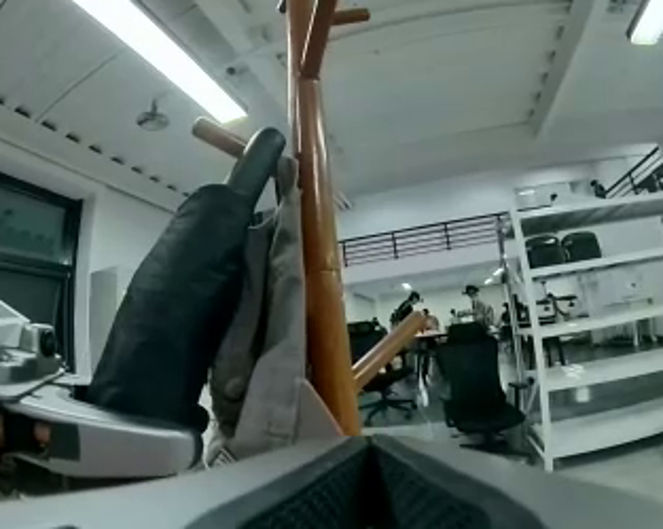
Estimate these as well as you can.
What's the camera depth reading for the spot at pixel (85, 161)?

The spot at pixel (85, 161) appears at a camera distance of 2.35 m.

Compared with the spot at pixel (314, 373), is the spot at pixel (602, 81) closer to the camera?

no

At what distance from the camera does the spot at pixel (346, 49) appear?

The spot at pixel (346, 49) appears at a camera distance of 1.76 m.

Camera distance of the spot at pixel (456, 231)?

Measured from the camera, the spot at pixel (456, 231) is 5.31 m away.

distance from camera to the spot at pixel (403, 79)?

From the lens, the spot at pixel (403, 79) is about 2.02 m away.

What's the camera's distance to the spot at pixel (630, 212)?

The distance between the lens and the spot at pixel (630, 212) is 1.90 m.

